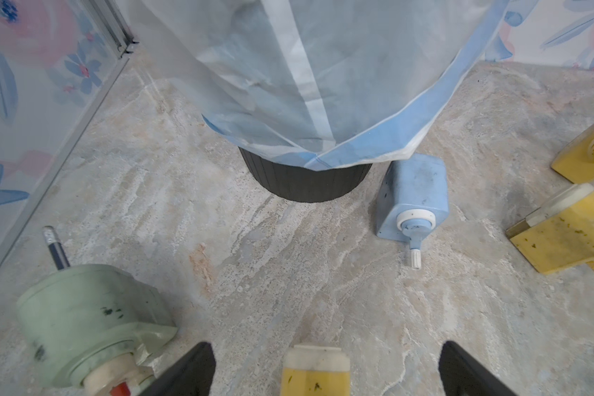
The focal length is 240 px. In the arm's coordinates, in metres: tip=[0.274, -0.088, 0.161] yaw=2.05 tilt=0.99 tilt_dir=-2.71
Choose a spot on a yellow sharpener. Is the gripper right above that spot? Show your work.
Yellow sharpener: at (314, 385)
Going straight down, the gripper lands at: (320, 354)
Gap right in the image ≈ -0.004 m
Gap up in the image ≈ -0.016 m
Image right, in the arm's axes = (cos(yaw), sin(yaw)) = (cos(2.05), sin(2.05)) = (-0.461, 0.887)
Image up, in the arm's axes = (-sin(yaw), cos(yaw)) = (-0.887, -0.461)
Move = gap right × image right + gap up × image up = -0.004 × (-0.461, 0.887) + (-0.016) × (-0.887, -0.461) = (0.016, 0.004) m
Target = tip + move = (0.274, -0.088) + (0.016, 0.004) = (0.290, -0.084) m
Distance to move = √(0.016² + 0.004²) = 0.016 m
Lined up (within 0.02 m)? 0.016 < 0.02, so yes
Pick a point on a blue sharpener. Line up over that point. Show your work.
Blue sharpener: at (416, 195)
Going straight down, the gripper lands at: (320, 354)
Gap right in the image ≈ 0.088 m
Gap up in the image ≈ 0.121 m
Image right, in the arm's axes = (cos(yaw), sin(yaw)) = (cos(2.05), sin(2.05)) = (-0.461, 0.887)
Image up, in the arm's axes = (-sin(yaw), cos(yaw)) = (-0.887, -0.461)
Move = gap right × image right + gap up × image up = 0.088 × (-0.461, 0.887) + 0.121 × (-0.887, -0.461) = (-0.148, 0.022) m
Target = tip + move = (0.274, -0.088) + (-0.148, 0.022) = (0.126, -0.066) m
Distance to move = √((-0.148)² + 0.022²) = 0.150 m
Lined up to begin with (within 0.02 m)? 0.150 ≥ 0.02, so no
